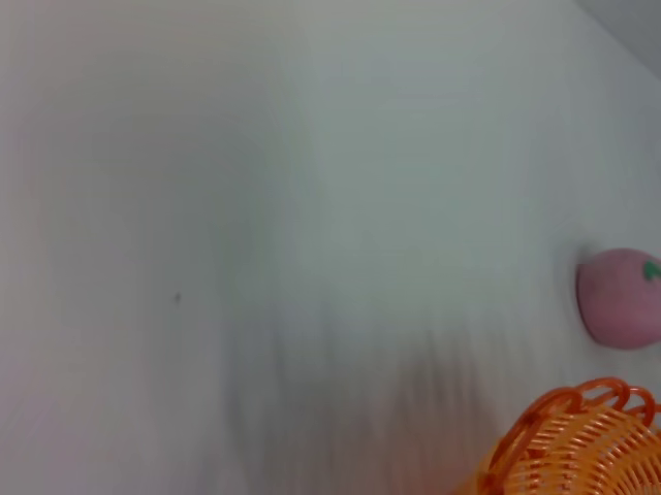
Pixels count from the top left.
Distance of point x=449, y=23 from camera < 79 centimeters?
yes
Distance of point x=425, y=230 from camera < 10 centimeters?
no
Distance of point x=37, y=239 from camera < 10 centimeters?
no
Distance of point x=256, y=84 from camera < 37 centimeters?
yes
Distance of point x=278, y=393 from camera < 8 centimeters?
no
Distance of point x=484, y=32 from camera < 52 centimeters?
yes
